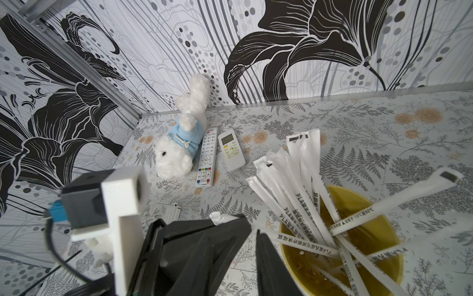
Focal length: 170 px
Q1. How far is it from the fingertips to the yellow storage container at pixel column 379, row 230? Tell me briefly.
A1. approx 19.0 cm

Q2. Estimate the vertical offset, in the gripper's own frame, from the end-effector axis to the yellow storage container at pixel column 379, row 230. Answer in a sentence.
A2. Go 7.3 cm down.

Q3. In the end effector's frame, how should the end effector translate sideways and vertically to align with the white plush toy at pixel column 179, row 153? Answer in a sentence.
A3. You'd move 15.1 cm to the left and 12.4 cm down.

